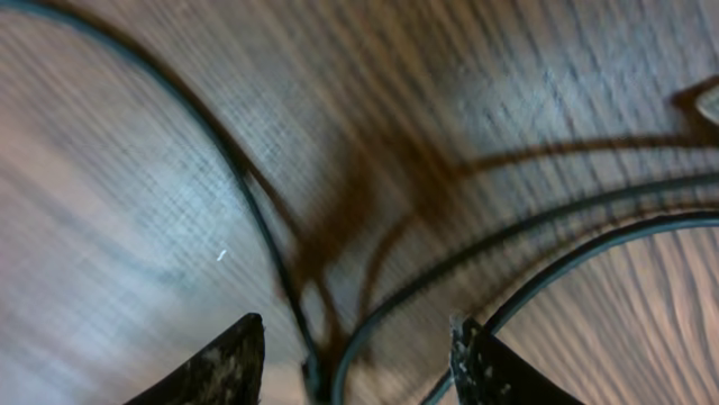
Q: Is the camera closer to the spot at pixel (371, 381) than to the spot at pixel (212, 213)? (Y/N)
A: N
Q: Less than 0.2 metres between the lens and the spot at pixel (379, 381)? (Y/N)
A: Y
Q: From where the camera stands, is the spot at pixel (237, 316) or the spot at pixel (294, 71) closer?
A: The spot at pixel (294, 71)
